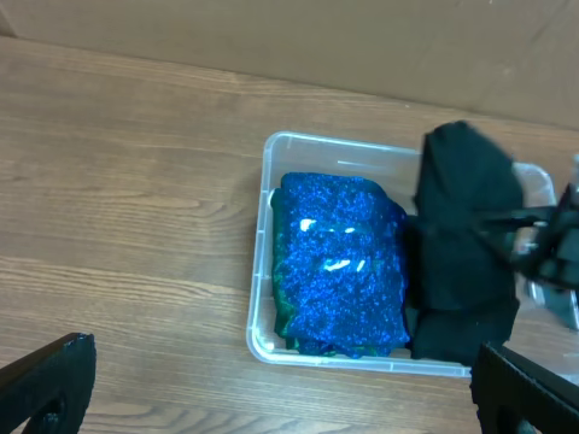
The picture puts point (x=250, y=341) at a depth of 40 centimeters.
Measured in 3D, the distance from point (x=104, y=94) to point (x=250, y=341) is 49 centimeters.
Depth-wise, of point (x=185, y=37) and point (x=182, y=391), the nearer is point (x=182, y=391).
A string stretched from point (x=446, y=78) to point (x=130, y=277) would measure 60 centimeters.
The camera sees point (x=183, y=164) at a depth of 61 centimeters.
Weighing point (x=104, y=94) against point (x=130, y=277) for camera distance, the nearer is point (x=130, y=277).
The picture puts point (x=446, y=78) at a depth of 67 centimeters.
The 3D distance between point (x=183, y=164) and point (x=182, y=391) comes to 33 centimeters.
